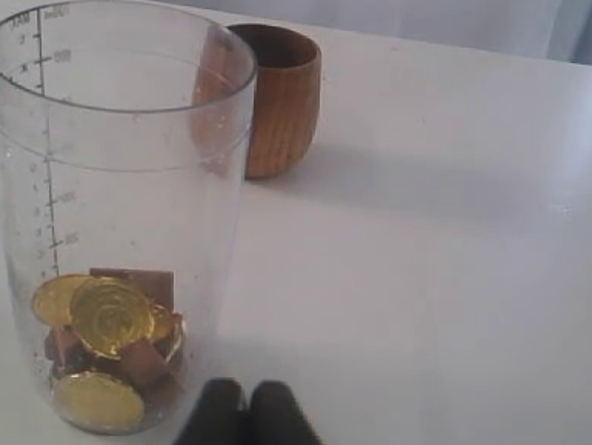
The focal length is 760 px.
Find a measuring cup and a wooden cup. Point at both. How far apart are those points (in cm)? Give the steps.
Measuring cup: pixel (120, 210), depth ≈ 23.5 cm
Wooden cup: pixel (271, 96), depth ≈ 43.1 cm
Gap in the image plane ≈ 9.4 cm
Depth gap = 43.1 − 23.5 = 19.6 cm
Straight-line distance = √(gap in the image plane² + depth gap²) = √(9.4² + 19.6²) = 21.7 cm
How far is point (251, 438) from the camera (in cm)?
9.7
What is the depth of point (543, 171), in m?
0.536
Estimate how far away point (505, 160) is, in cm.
54.2
